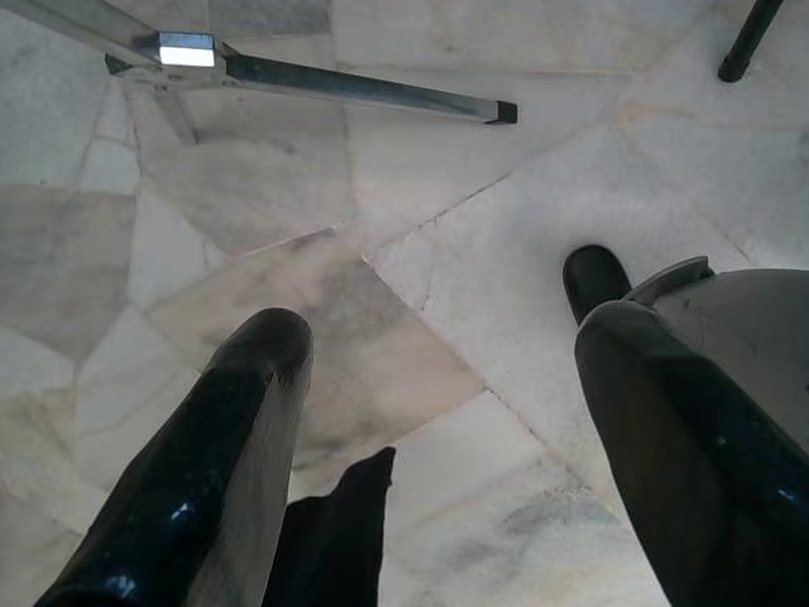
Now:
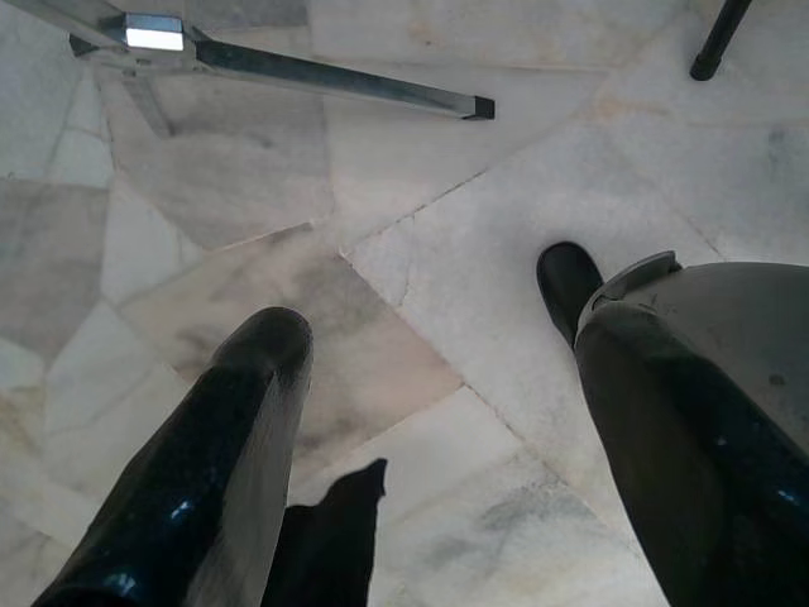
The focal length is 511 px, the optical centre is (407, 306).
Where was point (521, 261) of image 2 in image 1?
[545, 265]
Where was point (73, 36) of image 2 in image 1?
[109, 55]
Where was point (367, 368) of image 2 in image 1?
[389, 372]
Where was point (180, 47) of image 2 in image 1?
[211, 63]
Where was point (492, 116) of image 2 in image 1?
[515, 121]
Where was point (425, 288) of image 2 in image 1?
[447, 293]
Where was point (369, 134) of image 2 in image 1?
[391, 140]
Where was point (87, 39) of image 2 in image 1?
[122, 58]
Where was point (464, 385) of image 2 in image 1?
[486, 389]
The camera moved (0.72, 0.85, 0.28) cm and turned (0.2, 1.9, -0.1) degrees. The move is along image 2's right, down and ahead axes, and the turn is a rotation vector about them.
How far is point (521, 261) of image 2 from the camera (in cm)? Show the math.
Same point in image 1: (545, 265)
Lens distortion: small
Without the rotation = (545, 265) rotated by (-0.2, -1.9, 0.1) degrees = (527, 267)
Disparity in x = 527 - 521 = 6 px, too small to triangulate
Estimated depth ≈ 61.1 cm
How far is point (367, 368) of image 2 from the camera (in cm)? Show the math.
Same point in image 1: (389, 372)
Lens distortion: small
Without the rotation = (389, 372) rotated by (-0.2, -1.9, 0.1) degrees = (372, 374)
Disparity in y = 374 - 368 = 6 px, too small to triangulate
Estimated depth ≈ 66.5 cm
